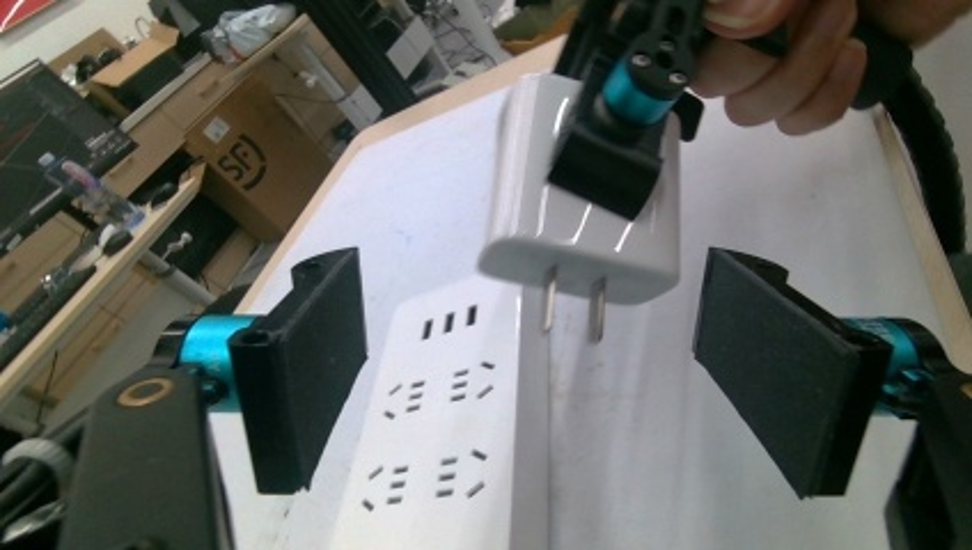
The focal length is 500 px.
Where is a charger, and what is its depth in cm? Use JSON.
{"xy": [565, 246], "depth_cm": 11.4}
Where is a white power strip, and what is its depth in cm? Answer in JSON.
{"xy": [448, 484], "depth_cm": 19.5}
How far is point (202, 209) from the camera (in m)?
2.493
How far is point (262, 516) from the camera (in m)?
0.285
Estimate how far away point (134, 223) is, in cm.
139.3
